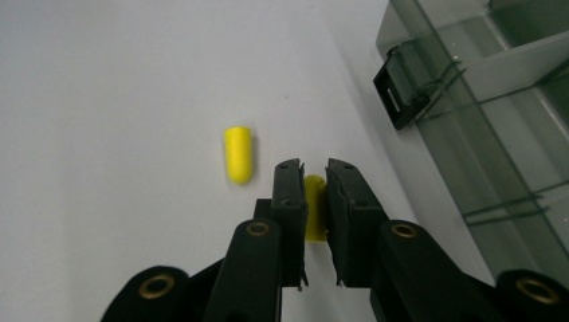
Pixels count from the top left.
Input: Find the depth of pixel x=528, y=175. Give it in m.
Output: 0.126
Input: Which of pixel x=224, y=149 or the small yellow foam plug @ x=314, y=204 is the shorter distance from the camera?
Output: small yellow foam plug @ x=314, y=204
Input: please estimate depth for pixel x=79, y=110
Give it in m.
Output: 0.152
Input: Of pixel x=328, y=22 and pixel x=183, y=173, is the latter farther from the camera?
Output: No
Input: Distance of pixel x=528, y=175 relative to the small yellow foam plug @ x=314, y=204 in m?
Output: 0.104
